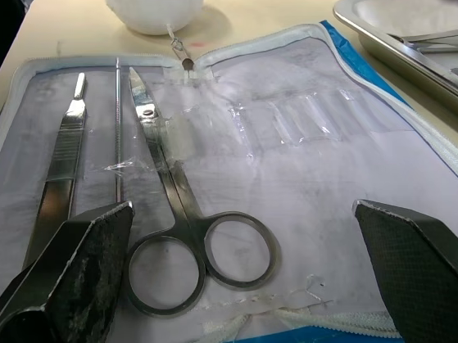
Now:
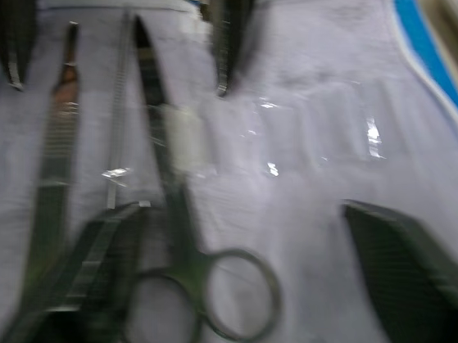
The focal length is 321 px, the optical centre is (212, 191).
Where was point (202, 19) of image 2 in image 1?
[186, 69]
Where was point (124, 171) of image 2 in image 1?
[124, 164]
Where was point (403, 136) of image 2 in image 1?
[365, 125]
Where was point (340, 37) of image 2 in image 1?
[298, 69]
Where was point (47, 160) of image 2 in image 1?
[55, 163]
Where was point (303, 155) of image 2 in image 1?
[281, 144]
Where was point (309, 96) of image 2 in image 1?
[279, 106]
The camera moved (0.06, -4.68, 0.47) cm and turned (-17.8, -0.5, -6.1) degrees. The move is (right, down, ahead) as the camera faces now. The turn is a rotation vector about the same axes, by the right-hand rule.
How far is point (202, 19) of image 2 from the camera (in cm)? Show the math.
Match in image 1: (186, 69)
Lens distortion: small
Without the rotation = (186, 69) rotated by (17.8, 0.5, 6.1) degrees = (206, -68)
Parallax in y = -68 - 19 = -87 px
Pixels from centre = -68 - 191 = -259 px
Depth = (focal length * move down - pixels from centre * move ahead) / parallax = (321 * (-4.68) - (-259) * 0.47) / (-87) = (-1502.28 - (-121.73)) / (-87) = -1380.55 / (-87) = 15.9 cm
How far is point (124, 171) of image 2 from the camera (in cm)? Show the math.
Match in image 1: (124, 164)
Lens distortion: small
Without the rotation = (124, 164) rotated by (17.8, 0.5, 6.1) degrees = (129, 47)
Parallax in y = 47 - 171 = -124 px
Pixels from centre = 47 - 191 = -144 px
Depth = (focal length * move down - pixels from centre * move ahead) / parallax = (321 * (-4.68) - (-144) * 0.47) / (-124) = (-1502.28 - (-67.68)) / (-124) = -1434.6 / (-124) = 11.6 cm
